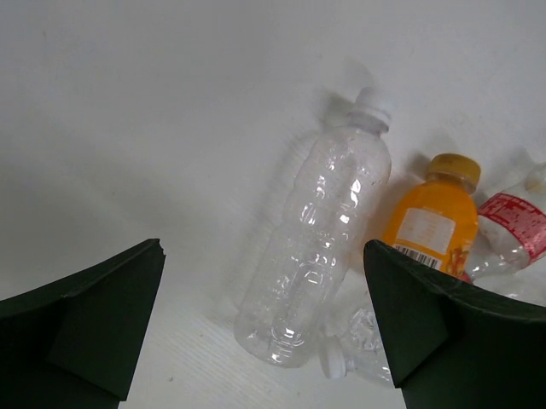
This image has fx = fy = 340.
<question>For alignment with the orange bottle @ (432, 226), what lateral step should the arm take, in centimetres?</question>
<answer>Something like 12.2 cm to the right.</answer>
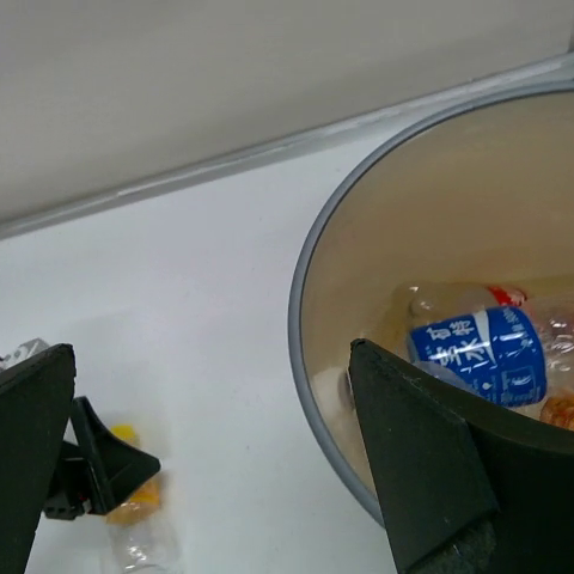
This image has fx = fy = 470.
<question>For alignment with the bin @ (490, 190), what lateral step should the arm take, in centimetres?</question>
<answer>Something like 16.5 cm to the right.</answer>
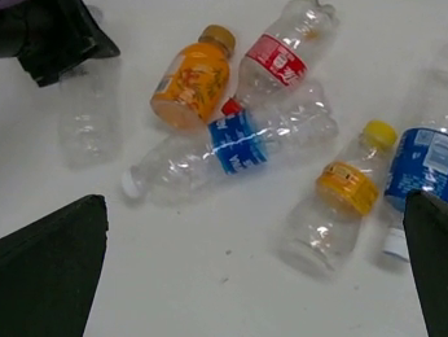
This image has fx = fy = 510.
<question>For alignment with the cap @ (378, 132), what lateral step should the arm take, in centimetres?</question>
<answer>Something like 10.7 cm to the right.</answer>
